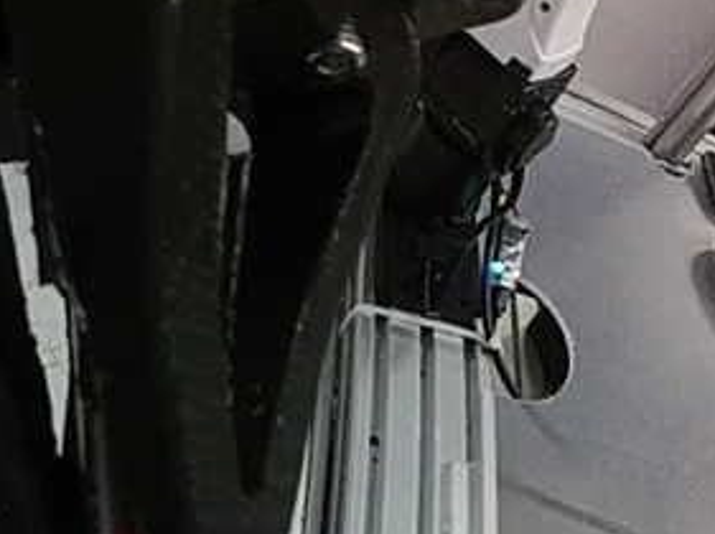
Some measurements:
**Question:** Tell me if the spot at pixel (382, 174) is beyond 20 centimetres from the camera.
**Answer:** no

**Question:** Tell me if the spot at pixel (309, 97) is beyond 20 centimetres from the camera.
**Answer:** no

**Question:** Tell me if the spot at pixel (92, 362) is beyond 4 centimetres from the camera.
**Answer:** yes

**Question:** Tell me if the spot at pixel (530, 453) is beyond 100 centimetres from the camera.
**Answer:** no

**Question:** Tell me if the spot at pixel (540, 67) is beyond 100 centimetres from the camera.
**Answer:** no

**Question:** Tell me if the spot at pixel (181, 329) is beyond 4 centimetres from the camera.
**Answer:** yes

